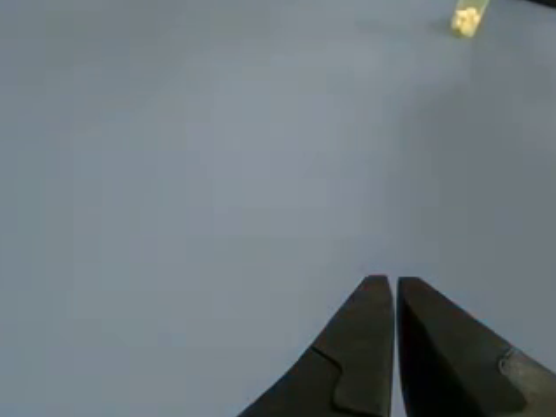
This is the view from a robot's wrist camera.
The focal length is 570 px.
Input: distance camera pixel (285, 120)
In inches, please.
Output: 14.5
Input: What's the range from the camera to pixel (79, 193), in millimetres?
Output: 312
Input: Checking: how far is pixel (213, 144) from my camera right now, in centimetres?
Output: 34.8
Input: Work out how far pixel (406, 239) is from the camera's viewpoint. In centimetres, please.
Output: 31.4
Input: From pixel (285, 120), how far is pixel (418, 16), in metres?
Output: 0.192
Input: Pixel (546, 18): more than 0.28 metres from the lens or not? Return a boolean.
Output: True
